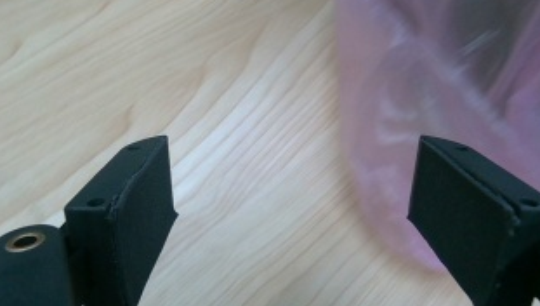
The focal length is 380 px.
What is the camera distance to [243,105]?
205 mm

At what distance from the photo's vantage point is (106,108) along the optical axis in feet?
0.651

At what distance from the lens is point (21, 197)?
6.52 inches

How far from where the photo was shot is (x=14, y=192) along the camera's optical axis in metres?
0.167

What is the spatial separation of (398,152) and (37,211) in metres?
0.171

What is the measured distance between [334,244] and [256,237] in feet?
0.110

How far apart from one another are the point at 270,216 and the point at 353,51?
124mm

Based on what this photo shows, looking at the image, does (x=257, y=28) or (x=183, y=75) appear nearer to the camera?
(x=183, y=75)

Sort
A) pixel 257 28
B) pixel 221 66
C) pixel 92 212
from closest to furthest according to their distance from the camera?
pixel 92 212, pixel 221 66, pixel 257 28

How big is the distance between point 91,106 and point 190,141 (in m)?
0.059

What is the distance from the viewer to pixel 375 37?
9.42 inches

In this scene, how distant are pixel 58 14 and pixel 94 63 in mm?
62

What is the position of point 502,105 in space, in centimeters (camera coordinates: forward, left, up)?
(20.5, -12.6, 2.6)

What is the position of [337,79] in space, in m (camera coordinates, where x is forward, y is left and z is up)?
(0.221, -0.039, 0.043)

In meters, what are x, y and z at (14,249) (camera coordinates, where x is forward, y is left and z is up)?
(0.063, 0.043, -0.016)

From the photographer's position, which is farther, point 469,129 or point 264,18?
point 264,18

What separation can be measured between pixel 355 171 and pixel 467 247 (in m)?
0.107

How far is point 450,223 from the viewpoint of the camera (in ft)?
0.277

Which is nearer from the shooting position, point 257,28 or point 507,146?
point 507,146

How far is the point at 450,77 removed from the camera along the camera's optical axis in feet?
0.718

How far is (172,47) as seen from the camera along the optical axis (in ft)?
0.761

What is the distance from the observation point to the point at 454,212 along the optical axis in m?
0.083

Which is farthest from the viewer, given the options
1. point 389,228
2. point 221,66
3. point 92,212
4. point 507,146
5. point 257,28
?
point 257,28
